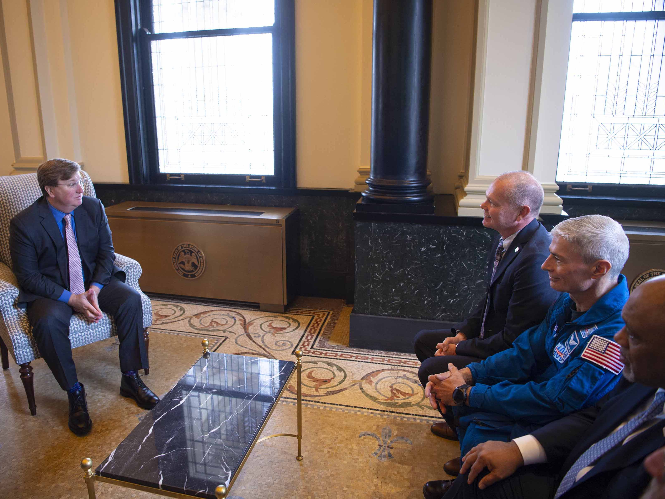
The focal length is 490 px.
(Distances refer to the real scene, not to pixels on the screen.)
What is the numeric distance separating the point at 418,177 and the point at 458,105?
2.71ft

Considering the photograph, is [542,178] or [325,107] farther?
[325,107]

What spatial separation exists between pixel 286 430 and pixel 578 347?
1427mm

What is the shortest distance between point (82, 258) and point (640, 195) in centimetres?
366

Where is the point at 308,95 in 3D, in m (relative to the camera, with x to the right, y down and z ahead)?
(-0.19, -1.21, 3.82)

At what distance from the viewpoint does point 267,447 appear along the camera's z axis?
7.30 feet

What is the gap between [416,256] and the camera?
2999 millimetres

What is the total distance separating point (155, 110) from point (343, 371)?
9.36 feet

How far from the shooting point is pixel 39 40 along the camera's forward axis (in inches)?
165

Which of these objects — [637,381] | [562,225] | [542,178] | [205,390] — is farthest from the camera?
[542,178]

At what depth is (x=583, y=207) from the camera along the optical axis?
3.44 m

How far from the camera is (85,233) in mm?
2648

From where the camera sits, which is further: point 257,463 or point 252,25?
point 252,25

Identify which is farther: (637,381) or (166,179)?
(166,179)

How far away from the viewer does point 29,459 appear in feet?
7.06

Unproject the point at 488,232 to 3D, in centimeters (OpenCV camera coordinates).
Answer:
(92, -10, 289)

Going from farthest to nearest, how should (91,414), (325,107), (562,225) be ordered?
1. (325,107)
2. (91,414)
3. (562,225)

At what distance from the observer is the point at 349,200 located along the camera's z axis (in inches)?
154

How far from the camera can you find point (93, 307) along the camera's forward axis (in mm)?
2492

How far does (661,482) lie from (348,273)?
326 cm

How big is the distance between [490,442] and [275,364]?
42.7 inches

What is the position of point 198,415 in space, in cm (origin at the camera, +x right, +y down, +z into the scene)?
(-50, 62, 183)

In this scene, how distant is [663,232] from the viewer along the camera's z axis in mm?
3046
